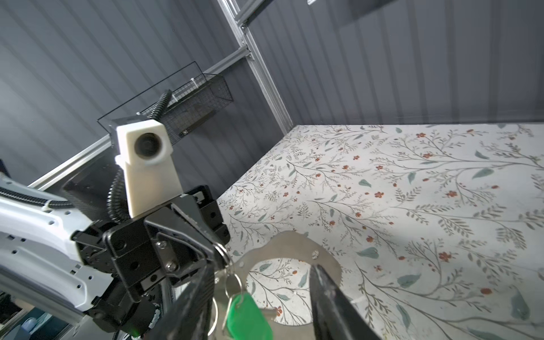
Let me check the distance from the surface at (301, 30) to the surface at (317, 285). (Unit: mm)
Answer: about 690 millimeters
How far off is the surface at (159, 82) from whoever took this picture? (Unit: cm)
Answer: about 65.9 centimeters
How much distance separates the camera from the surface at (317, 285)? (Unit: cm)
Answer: about 8.5 centimeters
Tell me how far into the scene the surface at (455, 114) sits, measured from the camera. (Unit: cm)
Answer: about 44.2 centimeters
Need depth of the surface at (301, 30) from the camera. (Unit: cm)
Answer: about 59.9 centimeters
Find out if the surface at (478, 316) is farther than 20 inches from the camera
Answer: nope
